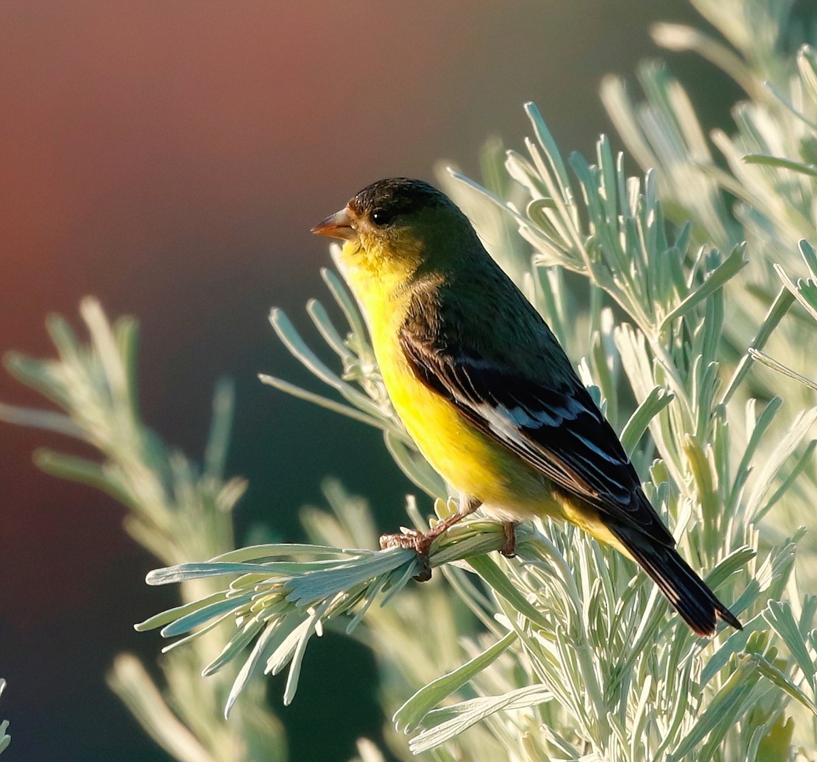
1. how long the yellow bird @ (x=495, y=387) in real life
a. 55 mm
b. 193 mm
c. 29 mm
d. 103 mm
d.
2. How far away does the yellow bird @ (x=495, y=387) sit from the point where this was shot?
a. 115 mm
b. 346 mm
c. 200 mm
b.
